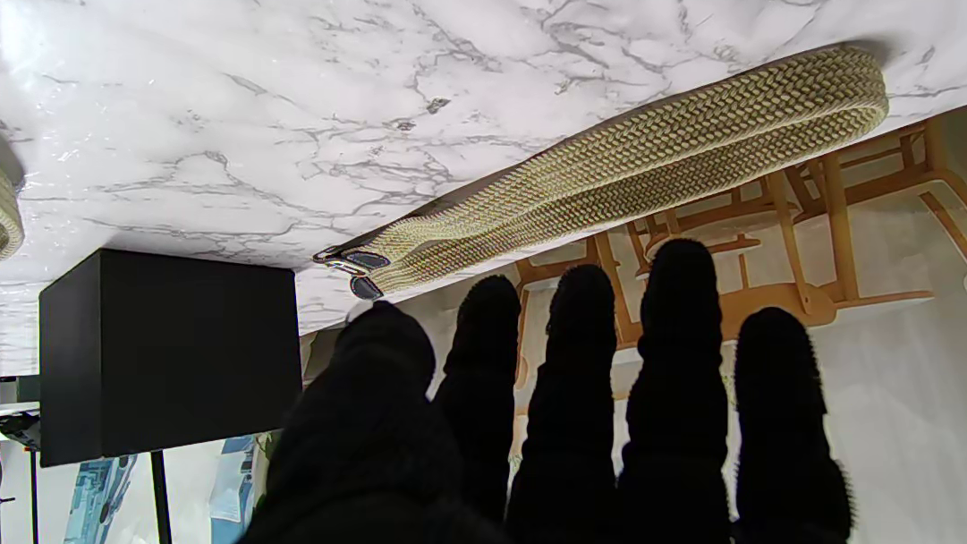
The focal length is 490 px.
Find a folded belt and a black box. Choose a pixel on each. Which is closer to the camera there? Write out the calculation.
Folded belt: pixel (637, 168), depth ≈ 29.4 cm
Black box: pixel (163, 353), depth ≈ 36.1 cm
Depths: 29.4 < 36.1
Closer to the camera: folded belt
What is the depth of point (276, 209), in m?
0.33
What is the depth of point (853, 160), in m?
0.57
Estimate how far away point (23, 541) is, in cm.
248.6
